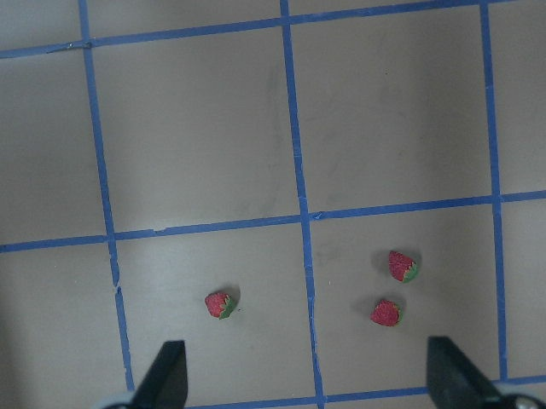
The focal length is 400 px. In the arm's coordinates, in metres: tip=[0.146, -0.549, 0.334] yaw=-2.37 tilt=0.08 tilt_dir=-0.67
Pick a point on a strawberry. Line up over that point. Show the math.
Strawberry: at (403, 267)
Where the gripper would land: (290, 246)
Offset right in the image ≈ 0.131 m
Offset up in the image ≈ -0.026 m
Image right, in the arm's axes = (cos(yaw), sin(yaw)) = (cos(-2.37), sin(-2.37)) = (-0.717, -0.697)
Image up, in the arm's axes = (-sin(yaw), cos(yaw)) = (0.697, -0.717)
Move = offset right × image right + offset up × image up = 0.131 × (-0.717, -0.697) + (-0.026) × (0.697, -0.717) = (-0.112, -0.073) m
New position = tip + move = (0.146, -0.549) + (-0.112, -0.073) = (0.034, -0.622) m
Distance to move = √((-0.112)² + (-0.073)²) = 0.134 m
Lined up already (within 0.02 m)? 0.134 ≥ 0.02, so no
